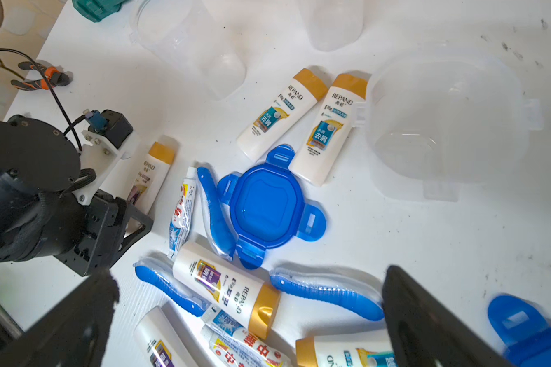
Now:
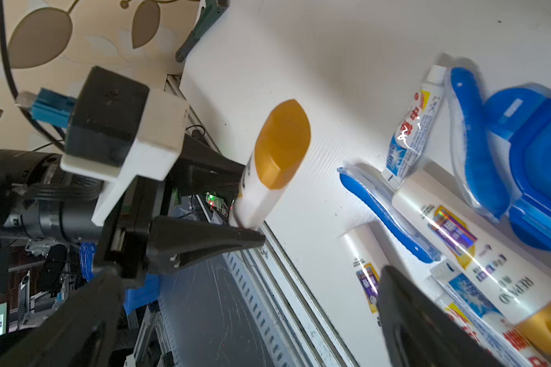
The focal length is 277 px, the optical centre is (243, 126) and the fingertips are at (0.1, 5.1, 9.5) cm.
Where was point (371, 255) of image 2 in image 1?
[162, 332]
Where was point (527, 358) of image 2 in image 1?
[257, 350]
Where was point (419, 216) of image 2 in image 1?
[189, 274]
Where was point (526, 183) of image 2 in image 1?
[239, 228]
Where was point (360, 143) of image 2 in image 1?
[151, 235]
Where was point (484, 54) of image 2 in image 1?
[213, 159]
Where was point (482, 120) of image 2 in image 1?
[216, 196]
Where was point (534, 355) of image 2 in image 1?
[259, 344]
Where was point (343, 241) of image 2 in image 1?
[137, 331]
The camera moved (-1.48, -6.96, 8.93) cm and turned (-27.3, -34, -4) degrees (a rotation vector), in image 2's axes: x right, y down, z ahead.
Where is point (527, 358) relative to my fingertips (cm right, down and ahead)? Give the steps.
Same point in image 1: (257, 350)
Lens distortion: small
With the camera's turn undone = (257, 350) rotated by (27.3, 34, 4) degrees = (413, 209)
Shift in y = 209 − 358 = -149 px
Pixels from centre = 209 − 126 = 83 px
Depth = (focal length × move down − pixels from centre × move ahead) ÷ shift = (277 × (-6.96) − 83 × 8.93) ÷ (-149) = (-1927.92 − 741.19) ÷ (-149) = -2669.11 ÷ (-149) = 17.9 cm
Right of the camera ≈ 18.3 cm
Down from the camera ≈ 14.1 cm
From the fingertips = (right, down, depth) − fingertips = (18.3, 14.1, 17.9) − (0.1, 5.1, 9.5) = (18.2, 9.0, 8.4) cm
Between the fingers? no
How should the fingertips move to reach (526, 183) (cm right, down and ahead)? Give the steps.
Same point in image 1: (239, 228)
Lens distortion: small
With the camera's turn undone = (239, 228) rotated by (27.3, 34, 4) degrees = (418, 99)
Shift in x = 418 − 526 = -108 px
Pixels from centre = 418 − 243 = 175 px
Depth = (focal length × move right − pixels from centre × move ahead) ÷ shift = (277 × (-1.48) − 175 × 8.93) ÷ (-108) = (-409.96 − 1562.75) ÷ (-108) = -1972.71 ÷ (-108) = 18.3 cm
Right of the camera = (x − centre x) × depth ÷ focal length = (526 − 243) × 18.3 ÷ 277 = 18.7 cm
Down from the camera = (y − centre y) × depth ÷ focal length = (183 − 126) × 18.3 ÷ 277 = 3.8 cm
From the fingertips = (right, down, depth) − fingertips = (18.7, 3.8, 18.3) − (0.1, 5.1, 9.5) = (18.6, -1.3, 8.8) cm
Between the fingers? no
